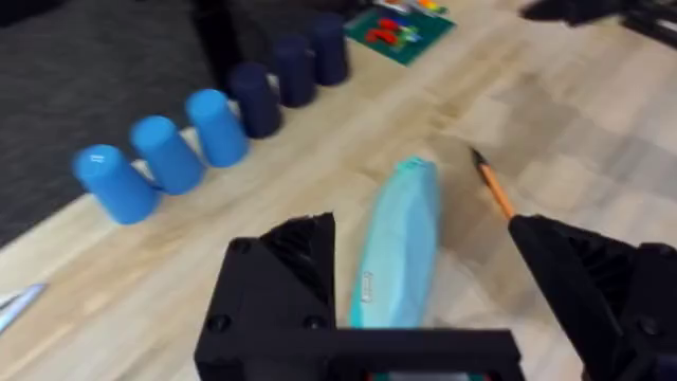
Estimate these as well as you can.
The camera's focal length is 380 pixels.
Question: depth of the spot at pixel <148, 273>
Give it in cm.
Answer: about 51.0 cm

Question: I'm wondering how far the orange pen @ <493, 185> is from the bag @ <399, 243>. Give it in cm.
Answer: about 21.8 cm

Question: Need to know the nearer one: the bag @ <399, 243> or the orange pen @ <493, 185>.
Answer: the bag

Question: What is the depth value of the spot at pixel <371, 290> (cm)?
Answer: about 42.1 cm

Question: How far from the camera would you say the spot at pixel <480, 209> is (cm)?
Answer: about 53.9 cm

Question: From the camera's point of view, which is nearer: the spot at pixel <85, 337> or the spot at pixel <569, 175>?
Answer: the spot at pixel <85, 337>

Question: Distance of the spot at pixel <510, 312> from the lens (cm)?
Answer: about 46.1 cm

Question: I'd like the distance from the camera to the spot at pixel <16, 296>. Give it in cm.
Answer: about 49.4 cm

